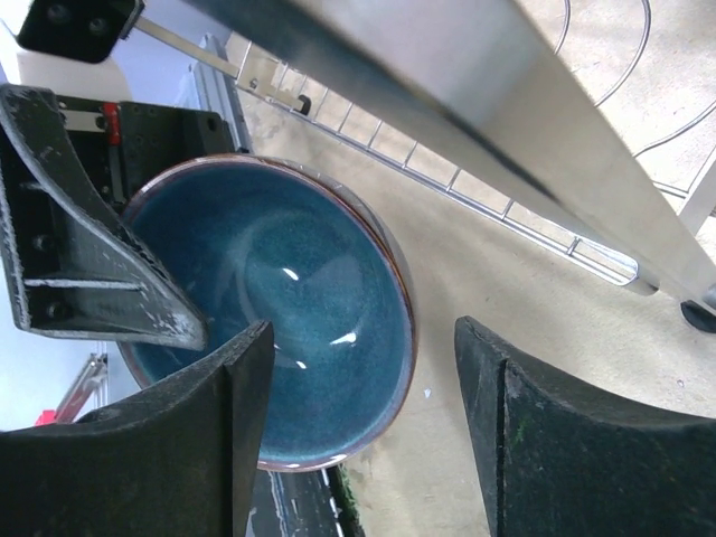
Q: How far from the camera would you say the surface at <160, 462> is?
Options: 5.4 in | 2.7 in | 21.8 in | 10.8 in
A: 2.7 in
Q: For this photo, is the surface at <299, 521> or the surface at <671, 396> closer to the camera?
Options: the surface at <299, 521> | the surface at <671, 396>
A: the surface at <671, 396>
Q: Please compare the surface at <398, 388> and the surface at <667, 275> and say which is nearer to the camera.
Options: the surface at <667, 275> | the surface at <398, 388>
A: the surface at <667, 275>
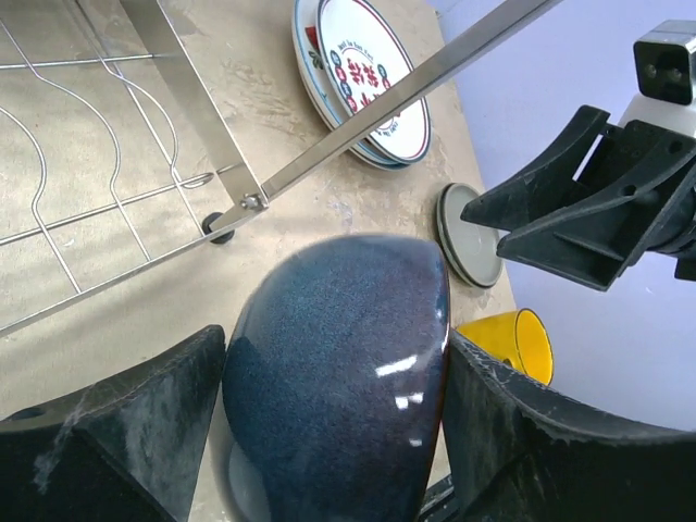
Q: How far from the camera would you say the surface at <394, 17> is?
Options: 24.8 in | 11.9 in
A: 24.8 in
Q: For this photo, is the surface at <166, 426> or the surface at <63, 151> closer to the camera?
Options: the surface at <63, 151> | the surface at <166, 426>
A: the surface at <166, 426>
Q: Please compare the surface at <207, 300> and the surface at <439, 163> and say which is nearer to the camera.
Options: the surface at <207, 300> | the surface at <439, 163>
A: the surface at <207, 300>
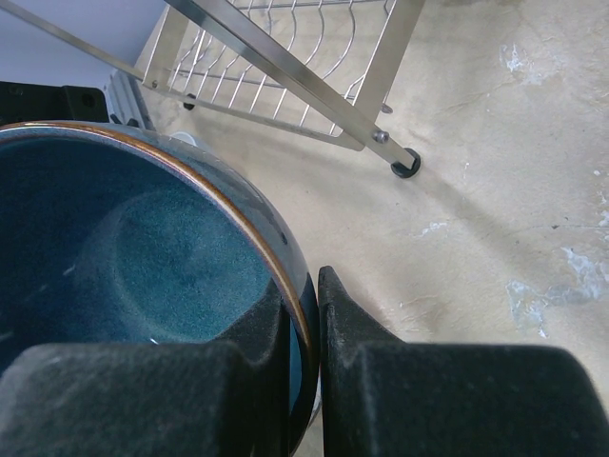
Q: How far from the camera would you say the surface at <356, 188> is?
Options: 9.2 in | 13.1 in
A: 13.1 in
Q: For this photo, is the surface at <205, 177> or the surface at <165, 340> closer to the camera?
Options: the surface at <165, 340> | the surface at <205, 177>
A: the surface at <205, 177>
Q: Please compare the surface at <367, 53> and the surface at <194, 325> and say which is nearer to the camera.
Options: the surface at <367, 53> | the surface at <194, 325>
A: the surface at <194, 325>
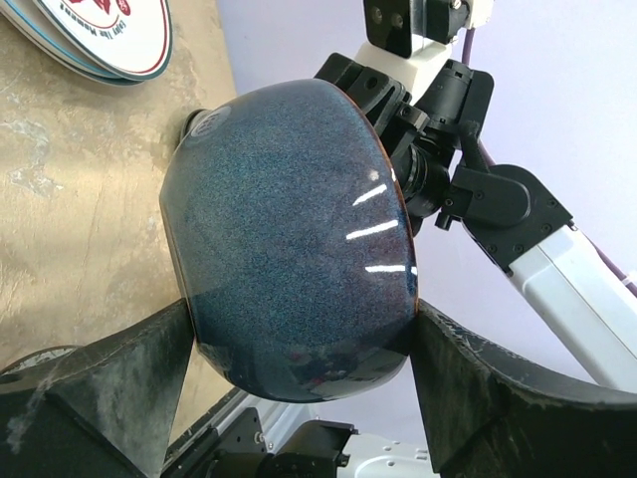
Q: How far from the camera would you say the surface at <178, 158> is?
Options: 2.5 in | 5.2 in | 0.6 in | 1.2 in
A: 5.2 in
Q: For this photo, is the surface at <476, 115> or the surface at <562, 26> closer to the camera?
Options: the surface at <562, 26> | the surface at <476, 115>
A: the surface at <476, 115>
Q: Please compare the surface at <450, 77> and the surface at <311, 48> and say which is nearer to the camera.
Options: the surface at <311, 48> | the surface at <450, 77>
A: the surface at <450, 77>
